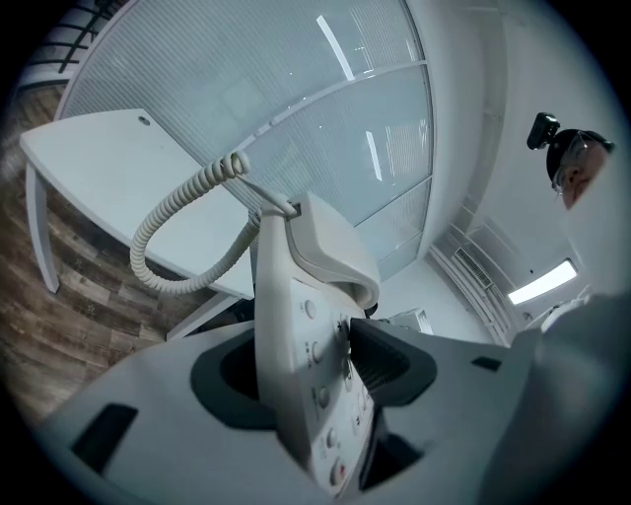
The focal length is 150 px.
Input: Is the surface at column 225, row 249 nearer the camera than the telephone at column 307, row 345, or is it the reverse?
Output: The telephone at column 307, row 345 is the nearer one.
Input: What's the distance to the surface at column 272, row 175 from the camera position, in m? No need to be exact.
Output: About 0.74 meters from the camera.
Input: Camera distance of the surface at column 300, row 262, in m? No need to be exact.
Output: Close to 0.07 meters.
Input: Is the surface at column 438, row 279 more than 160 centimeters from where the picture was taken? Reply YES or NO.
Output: YES.
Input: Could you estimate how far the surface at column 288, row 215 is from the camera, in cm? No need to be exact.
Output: Around 8 centimeters.
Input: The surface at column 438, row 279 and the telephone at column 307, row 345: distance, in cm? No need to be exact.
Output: About 353 centimeters apart.
